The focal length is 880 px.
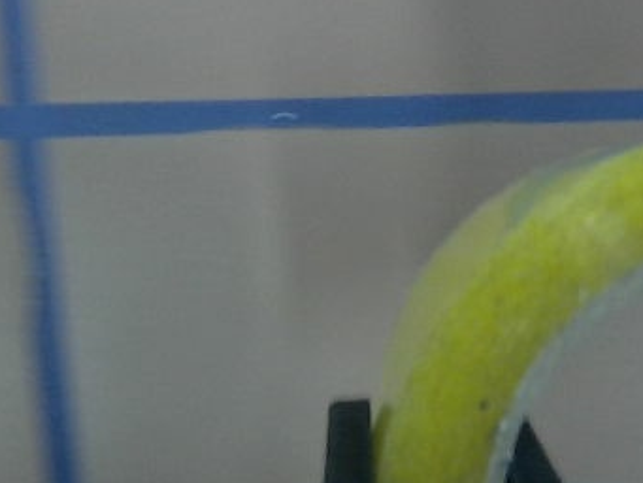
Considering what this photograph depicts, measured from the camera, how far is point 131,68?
0.252m

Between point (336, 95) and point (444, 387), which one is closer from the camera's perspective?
point (444, 387)

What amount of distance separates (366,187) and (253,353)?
5.8 cm

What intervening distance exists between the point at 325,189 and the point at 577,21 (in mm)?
93

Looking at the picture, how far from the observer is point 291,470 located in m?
0.255

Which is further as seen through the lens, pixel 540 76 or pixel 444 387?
pixel 540 76

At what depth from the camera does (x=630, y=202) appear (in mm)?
111

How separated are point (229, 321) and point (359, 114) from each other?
7.1 centimetres

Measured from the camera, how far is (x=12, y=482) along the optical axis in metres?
0.249

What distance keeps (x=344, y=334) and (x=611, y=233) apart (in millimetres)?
153

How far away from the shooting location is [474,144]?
0.261 m

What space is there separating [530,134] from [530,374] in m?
0.163

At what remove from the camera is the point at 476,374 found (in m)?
0.112

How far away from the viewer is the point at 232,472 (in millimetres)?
254

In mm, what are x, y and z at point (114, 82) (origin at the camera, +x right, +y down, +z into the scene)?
(-58, -45, 251)

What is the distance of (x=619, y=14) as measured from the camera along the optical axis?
266mm

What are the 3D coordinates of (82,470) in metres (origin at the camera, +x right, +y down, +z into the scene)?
(-0.067, 0.064, 0.251)

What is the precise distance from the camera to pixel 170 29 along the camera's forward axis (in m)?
0.252

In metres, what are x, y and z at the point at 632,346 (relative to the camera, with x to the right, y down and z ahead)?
(0.095, 0.032, 0.264)

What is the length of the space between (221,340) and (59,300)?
0.046 metres
